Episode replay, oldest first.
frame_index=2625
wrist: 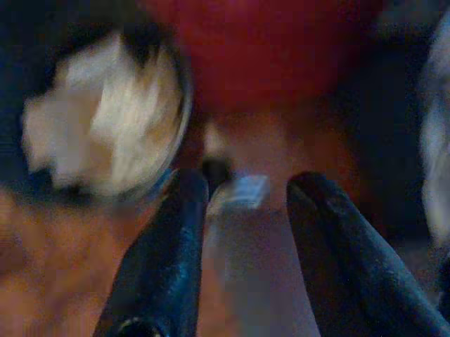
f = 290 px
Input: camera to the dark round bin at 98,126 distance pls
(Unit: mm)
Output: Around 495 millimeters.
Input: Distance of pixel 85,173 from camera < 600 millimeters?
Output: Yep.
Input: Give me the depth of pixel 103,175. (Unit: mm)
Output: Around 474 millimeters.
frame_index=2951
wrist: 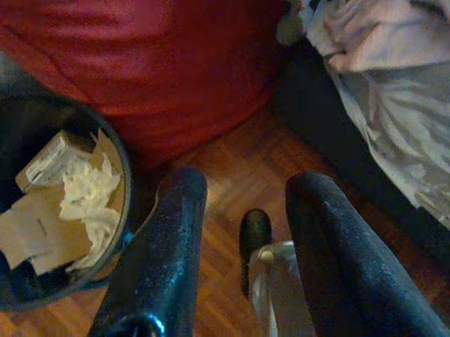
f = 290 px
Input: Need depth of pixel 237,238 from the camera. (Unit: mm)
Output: Around 642 millimeters.
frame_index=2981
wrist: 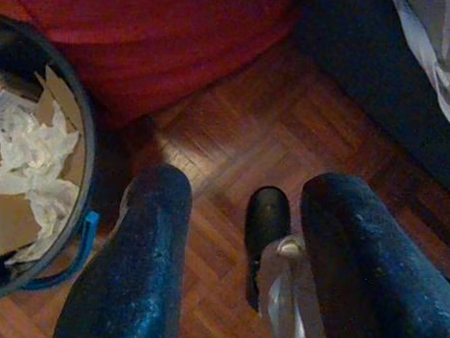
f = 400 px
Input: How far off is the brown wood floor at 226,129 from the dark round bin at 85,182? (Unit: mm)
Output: Around 323 millimeters.
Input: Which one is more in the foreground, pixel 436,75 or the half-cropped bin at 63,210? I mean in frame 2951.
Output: Pixel 436,75.
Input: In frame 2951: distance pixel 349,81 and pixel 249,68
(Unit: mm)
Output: Around 198 millimeters.
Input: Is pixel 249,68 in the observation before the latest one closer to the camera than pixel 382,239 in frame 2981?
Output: Nope.
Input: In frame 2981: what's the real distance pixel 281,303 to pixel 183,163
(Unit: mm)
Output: Around 380 millimeters.
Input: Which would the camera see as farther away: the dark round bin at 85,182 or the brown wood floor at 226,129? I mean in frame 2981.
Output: The brown wood floor.
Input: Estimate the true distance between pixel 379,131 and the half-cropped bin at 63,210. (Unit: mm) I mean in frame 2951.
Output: Around 549 millimeters.
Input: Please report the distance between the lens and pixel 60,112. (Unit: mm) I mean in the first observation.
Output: Around 477 millimeters.
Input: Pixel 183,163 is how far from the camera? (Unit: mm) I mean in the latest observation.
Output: Around 651 millimeters.
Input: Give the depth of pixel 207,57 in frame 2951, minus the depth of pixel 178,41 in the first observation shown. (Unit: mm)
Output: 62 millimeters.
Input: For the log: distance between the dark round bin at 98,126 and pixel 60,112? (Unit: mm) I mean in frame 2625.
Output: Around 63 millimeters.
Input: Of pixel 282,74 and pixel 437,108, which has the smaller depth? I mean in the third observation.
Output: Pixel 437,108.
